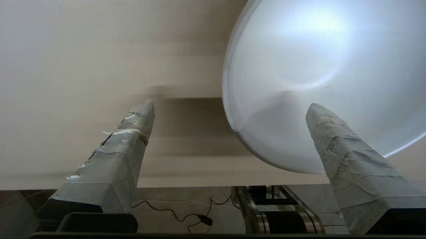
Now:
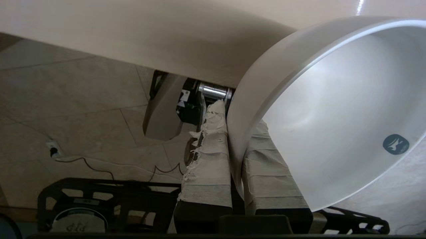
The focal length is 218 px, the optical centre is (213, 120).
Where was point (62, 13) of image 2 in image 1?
[75, 168]
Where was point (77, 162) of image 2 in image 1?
[142, 206]
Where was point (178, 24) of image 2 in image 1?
[162, 153]
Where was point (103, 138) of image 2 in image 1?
hidden
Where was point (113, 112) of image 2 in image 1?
hidden
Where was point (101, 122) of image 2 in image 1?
hidden
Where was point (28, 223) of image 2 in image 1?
out of view
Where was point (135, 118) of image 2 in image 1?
hidden
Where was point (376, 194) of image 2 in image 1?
out of view
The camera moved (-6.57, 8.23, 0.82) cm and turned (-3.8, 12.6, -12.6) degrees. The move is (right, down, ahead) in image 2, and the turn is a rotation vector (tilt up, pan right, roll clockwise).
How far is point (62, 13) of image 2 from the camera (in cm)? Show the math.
Match in image 1: (75, 168)
Lens distortion: small
Without the rotation = (75, 168) rotated by (3.8, -12.6, 12.6) degrees = (-10, 118)
Parallax in y = 118 - 13 = 105 px
Pixels from centre = 118 - 120 = -2 px
Depth = (focal length × move down - pixels from centre × move ahead) / parallax = (218 × 8.23 - (-2) × 0.82) / 105 = (1794.14 - (-1.64)) / 105 = 1795.78 / 105 = 17.1 cm
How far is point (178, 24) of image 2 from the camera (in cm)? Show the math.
Match in image 1: (162, 153)
Lens distortion: small
Without the rotation = (162, 153) rotated by (3.8, -12.6, 12.6) degrees = (104, 122)
Parallax in y = 122 - 24 = 98 px
Pixels from centre = 122 - 120 = 2 px
Depth = (focal length × move down - pixels from centre × move ahead) / parallax = (218 × 8.23 - 2 × 0.82) / 98 = (1794.14 - 1.64) / 98 = 1792.5 / 98 = 18.3 cm
